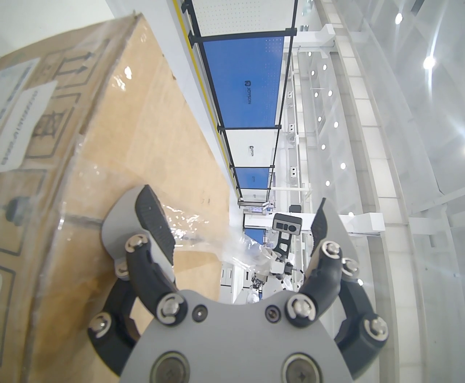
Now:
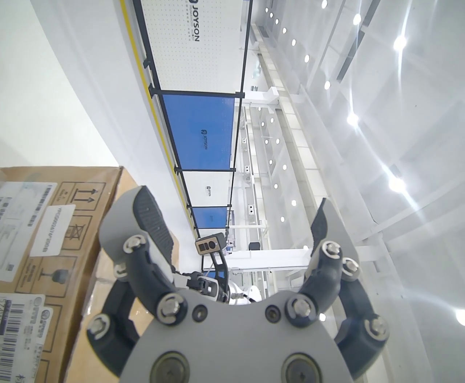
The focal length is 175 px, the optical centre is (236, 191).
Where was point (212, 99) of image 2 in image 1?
[257, 41]
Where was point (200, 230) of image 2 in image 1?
[242, 190]
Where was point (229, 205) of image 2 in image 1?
[272, 166]
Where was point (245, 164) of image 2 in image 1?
[290, 122]
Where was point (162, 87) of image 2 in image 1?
[202, 34]
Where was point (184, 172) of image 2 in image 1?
[227, 131]
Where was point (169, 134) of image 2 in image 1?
[211, 89]
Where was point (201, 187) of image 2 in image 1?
[244, 147]
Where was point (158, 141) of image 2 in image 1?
[200, 98]
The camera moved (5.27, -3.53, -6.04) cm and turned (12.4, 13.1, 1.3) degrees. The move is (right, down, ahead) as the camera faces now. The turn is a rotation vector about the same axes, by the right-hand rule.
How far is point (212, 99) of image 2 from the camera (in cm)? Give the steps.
Same point in image 1: (257, 41)
Lens distortion: too large to triangulate
Estimated depth ≈ 228.2 cm
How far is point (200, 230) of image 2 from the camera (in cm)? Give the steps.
Same point in image 1: (242, 190)
Lens distortion: small
Without the rotation = (242, 190) rotated by (-12.4, -13.1, -1.3) degrees = (201, 229)
Shift in x = 201 - 200 = 1 px, too small to triangulate
Estimated depth ≈ 586.7 cm
